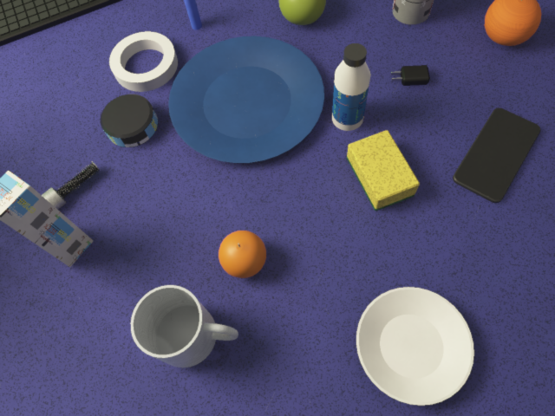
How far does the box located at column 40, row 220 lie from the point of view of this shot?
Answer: approximately 593mm
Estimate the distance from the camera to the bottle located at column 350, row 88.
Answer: approximately 670mm
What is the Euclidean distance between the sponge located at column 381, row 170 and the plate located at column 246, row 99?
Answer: approximately 261mm
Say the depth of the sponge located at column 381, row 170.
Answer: approximately 685mm
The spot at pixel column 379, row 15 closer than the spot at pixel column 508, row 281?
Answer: no
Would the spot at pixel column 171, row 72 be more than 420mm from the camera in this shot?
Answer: yes
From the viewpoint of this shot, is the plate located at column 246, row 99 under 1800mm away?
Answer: yes
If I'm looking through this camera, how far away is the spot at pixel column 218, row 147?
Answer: approximately 749mm
